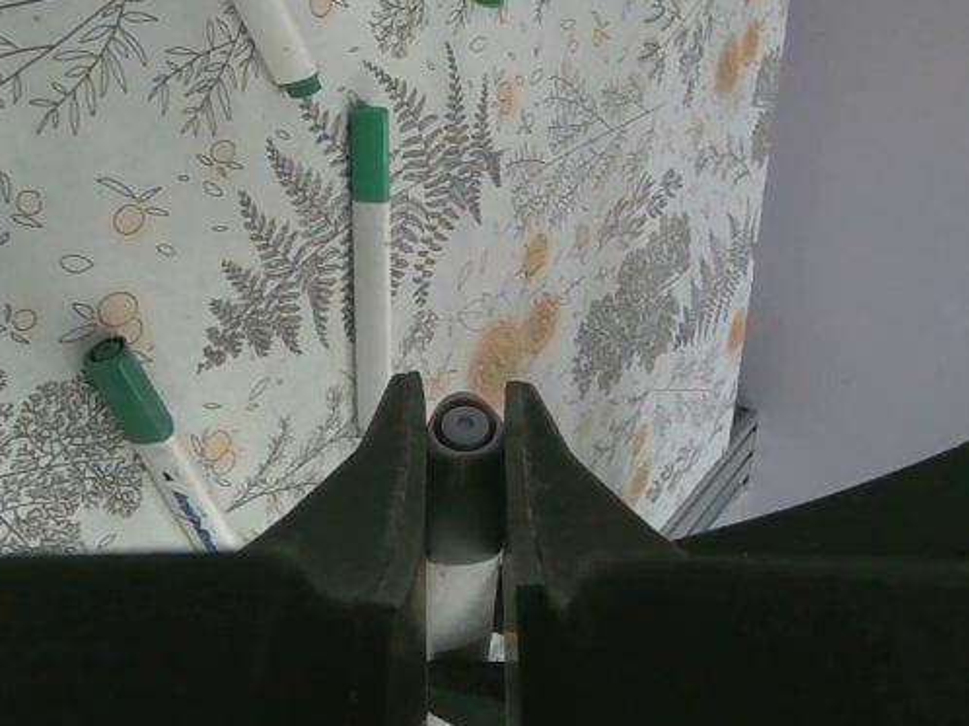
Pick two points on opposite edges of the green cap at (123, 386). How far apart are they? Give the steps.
True size ≈ 3.1 cm
Endpoints: (98, 345), (156, 440)
Apparent size = √((156 − 98)² + (440 − 345)²) = 111 px
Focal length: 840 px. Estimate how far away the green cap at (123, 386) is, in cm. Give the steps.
Depth = focal length × true size / apparent size = 840 × 3.1 / 111 = 23.5 cm
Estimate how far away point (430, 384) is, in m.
0.349
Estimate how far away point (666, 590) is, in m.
0.033
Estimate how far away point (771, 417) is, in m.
0.795
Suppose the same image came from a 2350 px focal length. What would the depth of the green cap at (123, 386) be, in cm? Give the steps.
Depth = focal length × true size / apparent size = 2350 × 3.1 / 111 = 65.6 cm
